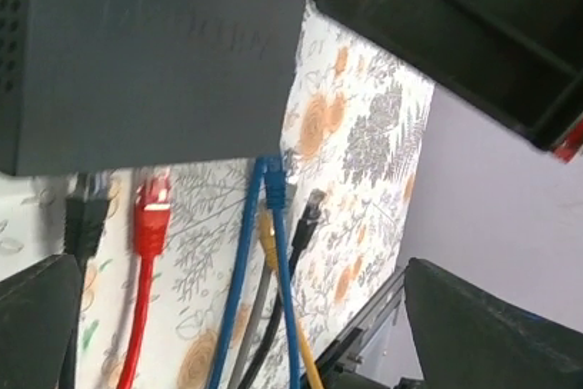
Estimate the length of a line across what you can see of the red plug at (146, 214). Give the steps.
Physical size ≈ 1.4 cm
Edges: (134, 214), (168, 216)
Size in pixels = √((168 − 134)² + (216 − 214)²) = 34 px
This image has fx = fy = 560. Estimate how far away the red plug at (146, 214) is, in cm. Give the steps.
Depth = focal length × physical size / size in pixels = 560 × 1.4 / 34 = 23.1 cm
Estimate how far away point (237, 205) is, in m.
0.314
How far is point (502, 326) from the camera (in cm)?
9.5
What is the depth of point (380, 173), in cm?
57.3
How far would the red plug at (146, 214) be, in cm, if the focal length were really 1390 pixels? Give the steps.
Depth = focal length × physical size / size in pixels = 1390 × 1.4 / 34 = 57.2 cm
